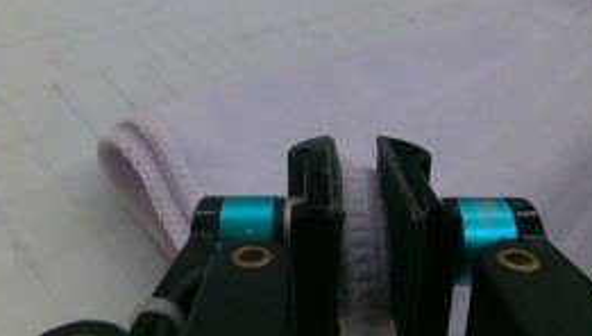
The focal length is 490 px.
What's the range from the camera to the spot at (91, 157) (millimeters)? 173 millimeters from the camera.
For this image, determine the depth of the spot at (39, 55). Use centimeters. It's 20.3 centimeters away.
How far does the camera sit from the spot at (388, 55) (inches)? Approximately 10.5 inches.
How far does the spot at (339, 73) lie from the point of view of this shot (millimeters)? 239 millimeters, roughly.
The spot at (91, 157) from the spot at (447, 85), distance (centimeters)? Somewhere around 18.1 centimeters.
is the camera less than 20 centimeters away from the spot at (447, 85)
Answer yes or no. No.
